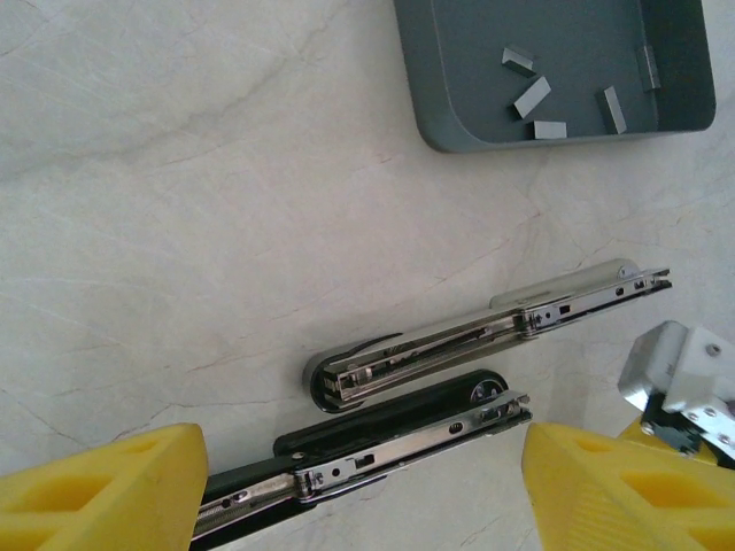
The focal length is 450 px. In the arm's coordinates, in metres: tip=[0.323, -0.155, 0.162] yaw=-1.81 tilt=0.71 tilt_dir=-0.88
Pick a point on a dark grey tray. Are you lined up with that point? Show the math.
Dark grey tray: at (582, 43)
Spot straight below the gripper: (228, 376)
Gap right in the picture ≈ 0.259 m
Gap up in the picture ≈ 0.239 m
Picture right, in the arm's axes = (cos(yaw), sin(yaw)) = (cos(-1.81), sin(-1.81)) = (-0.237, -0.972)
Picture up, in the arm's axes = (-sin(yaw), cos(yaw)) = (0.972, -0.237)
Move = gap right × picture right + gap up × picture up = 0.259 × (-0.237, -0.972) + 0.239 × (0.972, -0.237) = (0.171, -0.308) m
New position = tip + move = (0.323, -0.155) + (0.171, -0.308) = (0.494, -0.463) m
Length of the move = √(0.171² + (-0.308)²) = 0.352 m
Lined up (within 0.02 m)? 0.352 ≥ 0.02, so no
